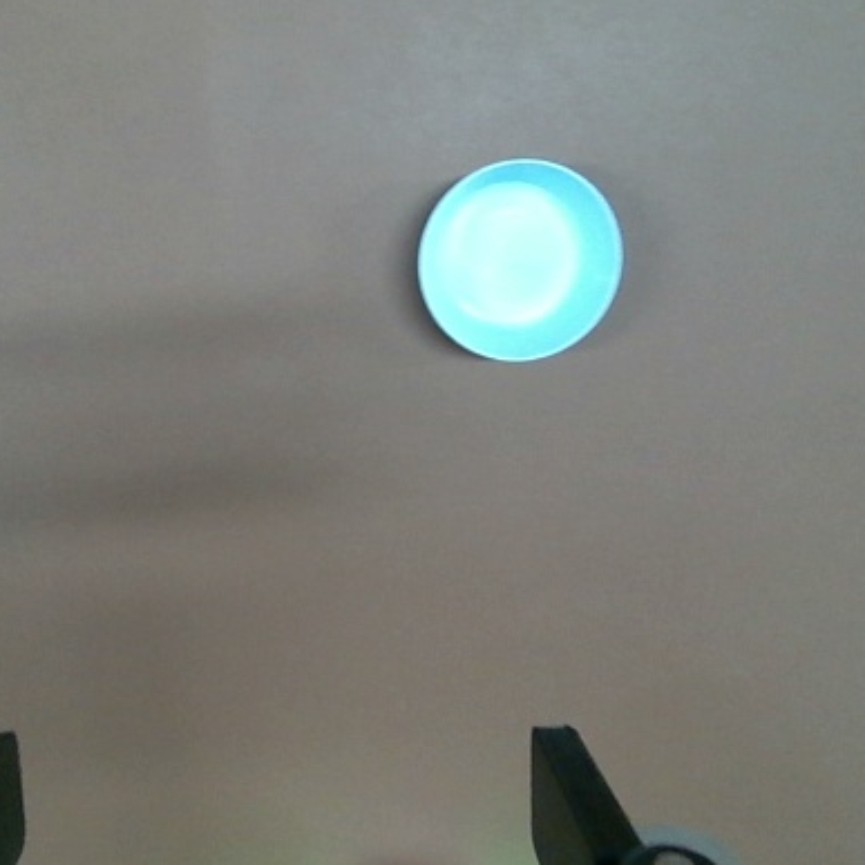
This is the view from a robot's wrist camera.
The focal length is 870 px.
Q1. Move the jaws to point at the blue bowl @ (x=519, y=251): how far each way?
A1. 13.2 centimeters to the right; 12.6 centimeters up

Q2. how much further does the gripper need to advance to be level with the blue bowl
A2. ~40.1 centimeters

